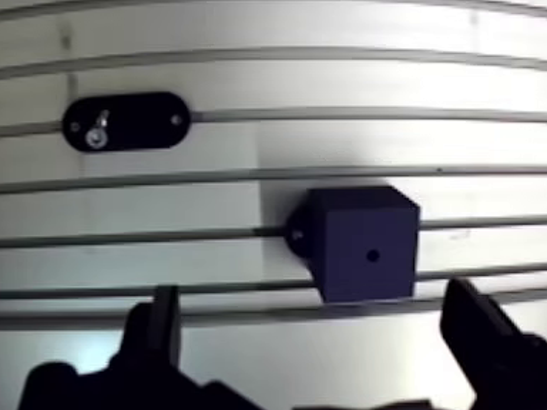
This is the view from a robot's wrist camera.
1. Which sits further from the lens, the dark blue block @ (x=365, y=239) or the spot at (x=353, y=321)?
spot at (x=353, y=321)
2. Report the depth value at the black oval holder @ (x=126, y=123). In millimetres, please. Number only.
420
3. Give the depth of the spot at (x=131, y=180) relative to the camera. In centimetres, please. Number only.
44.9
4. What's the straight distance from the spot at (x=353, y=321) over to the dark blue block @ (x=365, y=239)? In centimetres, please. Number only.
11.8
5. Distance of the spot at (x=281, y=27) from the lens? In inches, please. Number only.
16.7
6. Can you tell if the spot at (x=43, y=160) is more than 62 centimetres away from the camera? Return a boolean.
false
